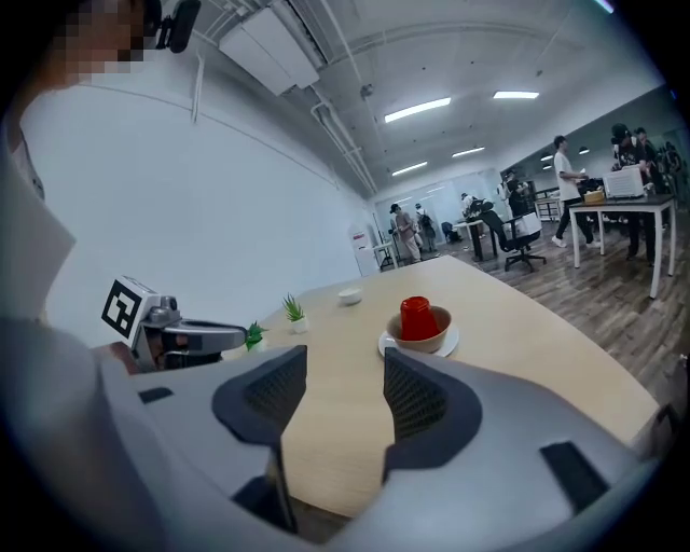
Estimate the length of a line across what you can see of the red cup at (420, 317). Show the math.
True size ≈ 5.5 cm
Opposite edges: (401, 319), (434, 317)
Apparent size = √((434 − 401)² + (319 − 317)²) = 33 px
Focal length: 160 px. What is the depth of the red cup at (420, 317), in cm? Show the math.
Distance from the camera = focal length × true size ÷ apparent size = 160 × 5.5 ÷ 33 = 26.7 cm
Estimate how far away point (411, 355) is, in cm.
8.8
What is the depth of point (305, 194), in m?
1.767
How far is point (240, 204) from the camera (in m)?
0.903
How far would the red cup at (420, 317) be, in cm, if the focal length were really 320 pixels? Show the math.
Distance from the camera = focal length × true size ÷ apparent size = 320 × 5.5 ÷ 33 = 53.3 cm
